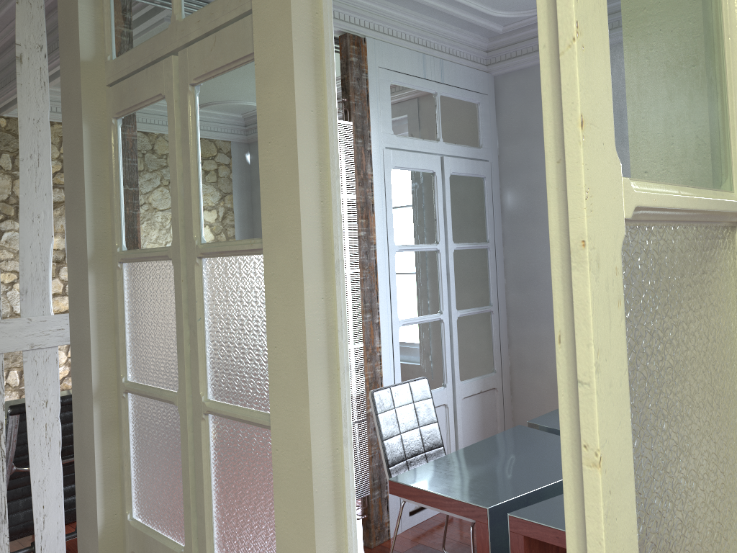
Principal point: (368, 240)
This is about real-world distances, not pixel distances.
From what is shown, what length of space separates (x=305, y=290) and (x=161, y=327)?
0.82 metres

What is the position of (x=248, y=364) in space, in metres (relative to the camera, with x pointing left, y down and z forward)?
(0.31, 0.32, 1.62)

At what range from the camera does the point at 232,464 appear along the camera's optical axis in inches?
66.2

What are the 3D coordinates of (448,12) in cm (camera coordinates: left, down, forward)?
(-48, -135, 377)

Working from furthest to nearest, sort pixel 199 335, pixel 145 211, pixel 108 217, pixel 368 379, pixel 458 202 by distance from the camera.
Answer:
pixel 458 202 → pixel 368 379 → pixel 108 217 → pixel 145 211 → pixel 199 335

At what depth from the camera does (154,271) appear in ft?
6.47

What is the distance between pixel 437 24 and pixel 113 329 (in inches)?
109

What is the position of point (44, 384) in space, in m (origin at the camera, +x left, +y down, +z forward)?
(1.21, 0.53, 2.38)

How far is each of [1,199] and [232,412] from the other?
4.16m

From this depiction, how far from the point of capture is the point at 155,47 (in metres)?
1.91

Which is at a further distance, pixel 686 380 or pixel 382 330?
pixel 382 330

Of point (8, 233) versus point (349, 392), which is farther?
point (8, 233)

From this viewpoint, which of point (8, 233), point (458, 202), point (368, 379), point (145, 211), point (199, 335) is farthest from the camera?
point (8, 233)

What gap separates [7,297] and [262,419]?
417cm

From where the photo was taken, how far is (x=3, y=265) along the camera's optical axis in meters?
4.89

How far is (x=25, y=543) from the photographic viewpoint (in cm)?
367

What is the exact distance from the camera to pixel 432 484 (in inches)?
97.5

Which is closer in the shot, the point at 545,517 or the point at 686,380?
the point at 686,380

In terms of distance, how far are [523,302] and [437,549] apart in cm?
171

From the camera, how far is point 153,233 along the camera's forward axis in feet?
6.47

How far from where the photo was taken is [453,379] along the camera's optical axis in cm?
400

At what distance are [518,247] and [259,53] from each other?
10.7 ft

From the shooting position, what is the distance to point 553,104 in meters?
0.49
